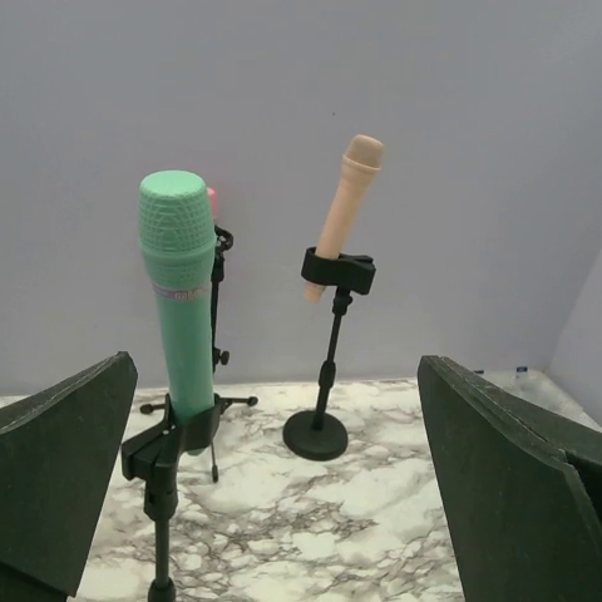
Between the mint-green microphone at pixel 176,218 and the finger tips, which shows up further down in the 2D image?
The finger tips

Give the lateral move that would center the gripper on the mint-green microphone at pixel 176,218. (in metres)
Left: 0.060 m

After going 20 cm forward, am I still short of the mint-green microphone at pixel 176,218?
No

